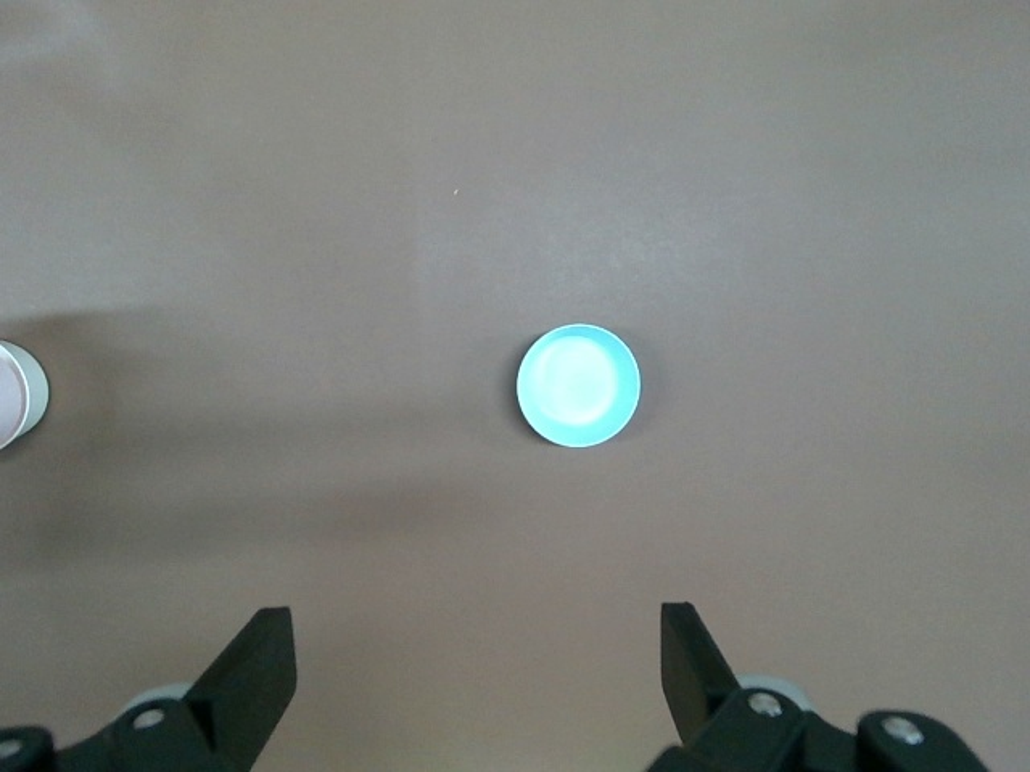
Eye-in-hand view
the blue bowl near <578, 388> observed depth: 0.645 m
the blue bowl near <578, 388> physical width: 0.125 m
